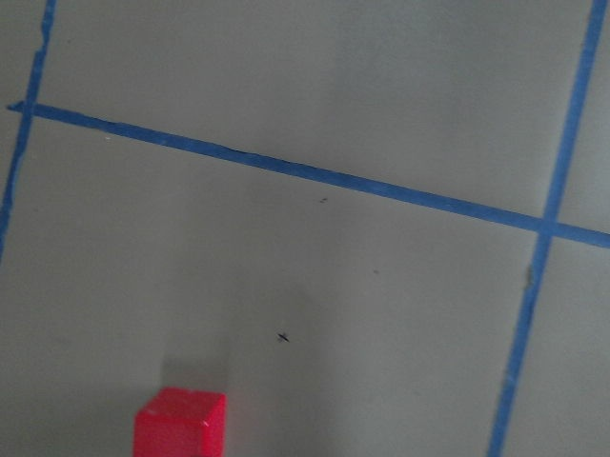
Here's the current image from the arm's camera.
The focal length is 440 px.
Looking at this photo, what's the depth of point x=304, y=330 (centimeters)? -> 33.1 cm
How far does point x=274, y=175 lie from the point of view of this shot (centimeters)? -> 33.2 cm
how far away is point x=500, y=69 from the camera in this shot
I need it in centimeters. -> 31.9 cm
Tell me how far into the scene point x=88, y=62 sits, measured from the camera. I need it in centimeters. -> 34.1 cm
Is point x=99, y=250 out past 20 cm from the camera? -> Yes
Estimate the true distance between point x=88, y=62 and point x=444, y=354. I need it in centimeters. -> 35.0 cm
